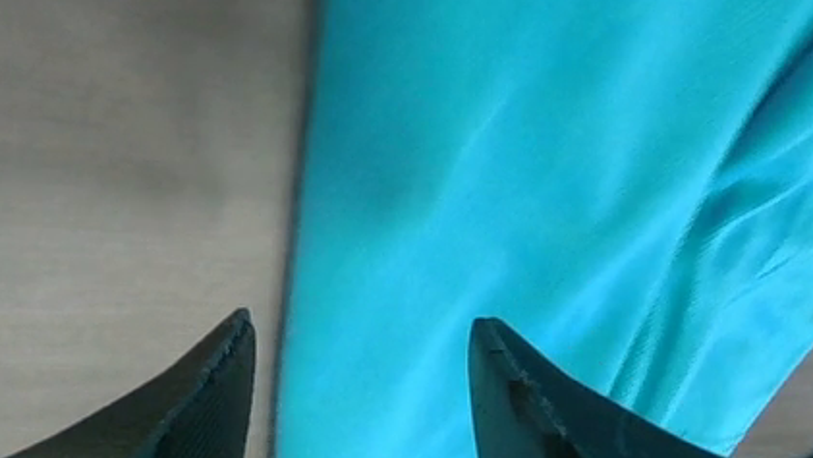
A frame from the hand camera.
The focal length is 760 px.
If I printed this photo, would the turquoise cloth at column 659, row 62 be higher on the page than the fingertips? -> Yes.
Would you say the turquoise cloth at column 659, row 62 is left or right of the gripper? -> From what I can see, right.
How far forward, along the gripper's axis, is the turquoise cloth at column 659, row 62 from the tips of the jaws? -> Still 5.4 cm.
